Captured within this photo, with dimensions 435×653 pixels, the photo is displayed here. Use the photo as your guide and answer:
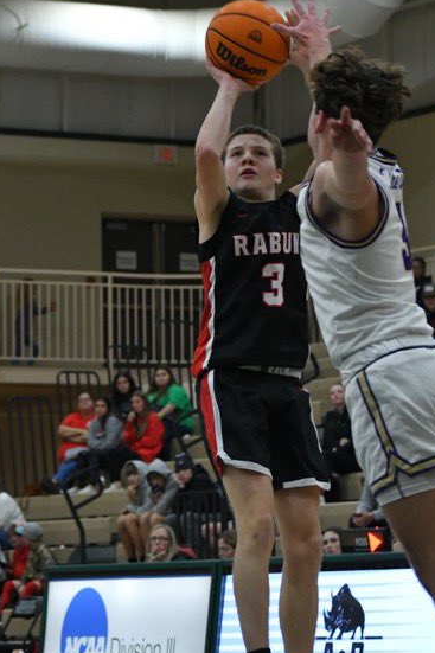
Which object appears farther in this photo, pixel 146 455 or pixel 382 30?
pixel 382 30

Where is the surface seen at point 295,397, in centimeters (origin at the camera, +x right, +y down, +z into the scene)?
(28, 26, 565)

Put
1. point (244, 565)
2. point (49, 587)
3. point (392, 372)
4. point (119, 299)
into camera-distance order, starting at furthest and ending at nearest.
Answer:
point (119, 299), point (49, 587), point (244, 565), point (392, 372)

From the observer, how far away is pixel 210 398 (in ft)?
18.3

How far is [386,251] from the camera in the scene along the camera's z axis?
15.4 feet

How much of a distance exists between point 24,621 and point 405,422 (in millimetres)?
11231

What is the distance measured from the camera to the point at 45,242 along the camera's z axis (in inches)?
963

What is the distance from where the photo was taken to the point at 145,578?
1029cm

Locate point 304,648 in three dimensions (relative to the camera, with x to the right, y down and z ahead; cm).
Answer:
(30, 113, 546)

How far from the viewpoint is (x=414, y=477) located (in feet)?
14.6

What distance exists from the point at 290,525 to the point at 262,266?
93 centimetres

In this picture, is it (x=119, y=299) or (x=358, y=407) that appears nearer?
(x=358, y=407)

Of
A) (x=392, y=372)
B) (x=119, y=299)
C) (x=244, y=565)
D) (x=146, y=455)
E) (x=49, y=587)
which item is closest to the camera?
(x=392, y=372)

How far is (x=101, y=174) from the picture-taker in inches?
975

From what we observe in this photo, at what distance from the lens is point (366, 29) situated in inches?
790

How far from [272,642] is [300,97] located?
50.8 ft

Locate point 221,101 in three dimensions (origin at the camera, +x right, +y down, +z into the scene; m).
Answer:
(0.01, -0.80, 5.60)

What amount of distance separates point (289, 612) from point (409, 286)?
1368 mm

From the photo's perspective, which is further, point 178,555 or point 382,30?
point 382,30

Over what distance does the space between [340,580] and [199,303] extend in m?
14.3

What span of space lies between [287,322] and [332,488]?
9388 millimetres

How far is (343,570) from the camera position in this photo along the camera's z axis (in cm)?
926

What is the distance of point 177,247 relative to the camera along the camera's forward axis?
25309 mm
